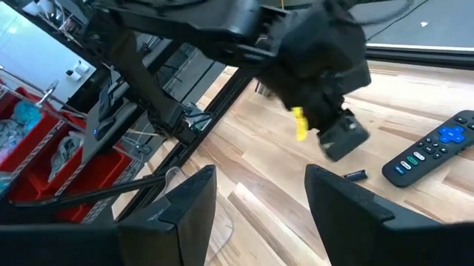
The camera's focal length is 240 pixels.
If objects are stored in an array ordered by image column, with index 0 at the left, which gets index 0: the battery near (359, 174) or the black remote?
The battery
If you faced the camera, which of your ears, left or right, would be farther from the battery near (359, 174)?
Right
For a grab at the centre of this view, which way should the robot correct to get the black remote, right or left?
Right
